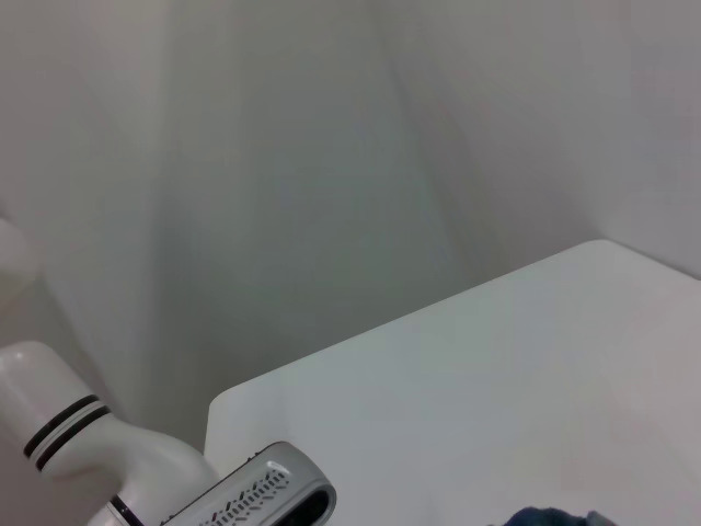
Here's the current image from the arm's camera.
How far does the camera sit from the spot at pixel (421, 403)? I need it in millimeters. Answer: 693
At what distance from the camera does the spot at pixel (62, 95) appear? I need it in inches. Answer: 59.6
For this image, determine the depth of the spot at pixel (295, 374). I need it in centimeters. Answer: 86.8
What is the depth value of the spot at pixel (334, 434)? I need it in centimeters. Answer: 70.1
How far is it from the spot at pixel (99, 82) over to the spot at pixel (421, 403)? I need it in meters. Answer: 1.186
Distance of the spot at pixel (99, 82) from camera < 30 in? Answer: no
